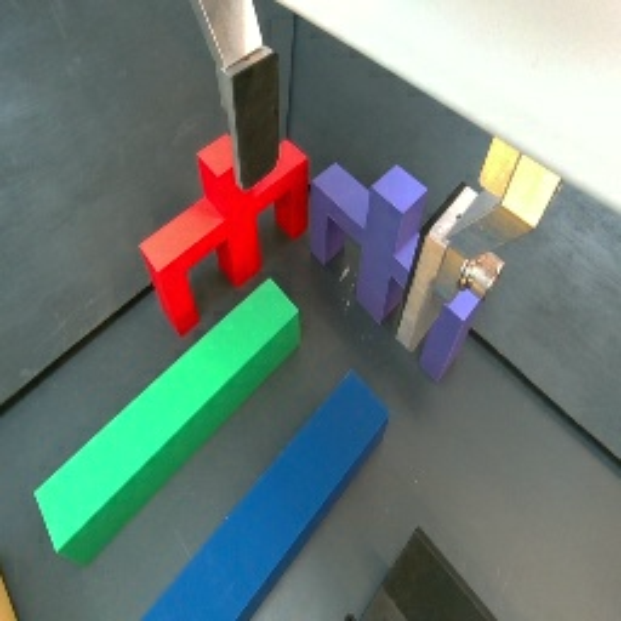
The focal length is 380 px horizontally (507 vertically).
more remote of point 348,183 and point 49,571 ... Point 348,183.
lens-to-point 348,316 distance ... 34 centimeters.
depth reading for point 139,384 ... 31 centimeters.
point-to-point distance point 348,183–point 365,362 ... 12 centimeters.
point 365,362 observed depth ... 32 centimeters.
